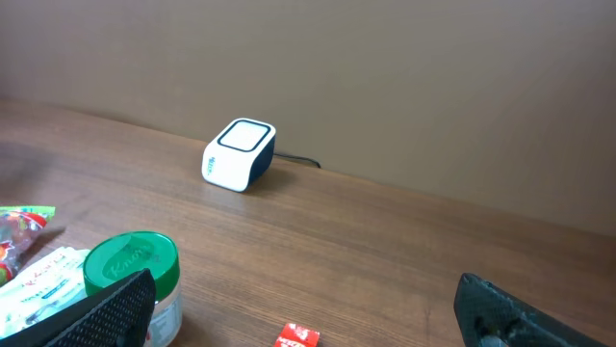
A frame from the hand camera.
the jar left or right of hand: Left
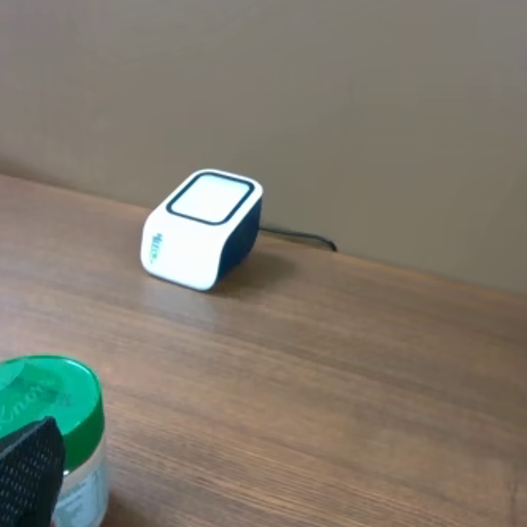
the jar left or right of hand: Left
